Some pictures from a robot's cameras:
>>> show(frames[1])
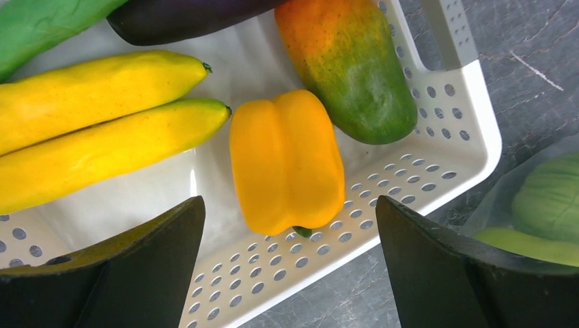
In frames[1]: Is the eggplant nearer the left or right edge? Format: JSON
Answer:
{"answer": "left"}
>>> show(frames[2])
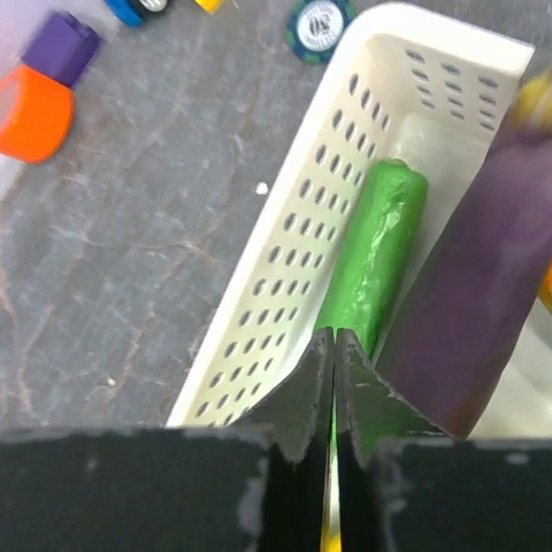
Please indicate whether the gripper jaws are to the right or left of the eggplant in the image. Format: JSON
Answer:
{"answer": "left"}
